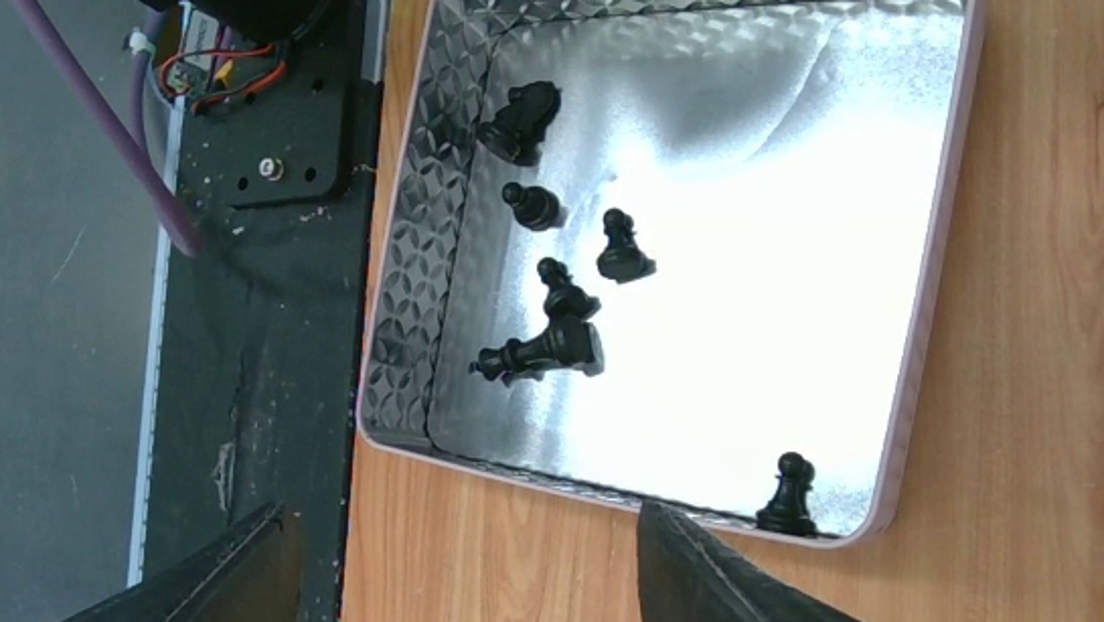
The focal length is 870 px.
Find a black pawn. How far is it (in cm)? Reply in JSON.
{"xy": [782, 517], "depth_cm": 27.3}
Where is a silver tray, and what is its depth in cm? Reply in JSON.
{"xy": [758, 67], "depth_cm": 29.0}
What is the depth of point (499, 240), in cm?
33.5
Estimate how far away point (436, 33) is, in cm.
31.0
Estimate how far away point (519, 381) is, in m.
0.328
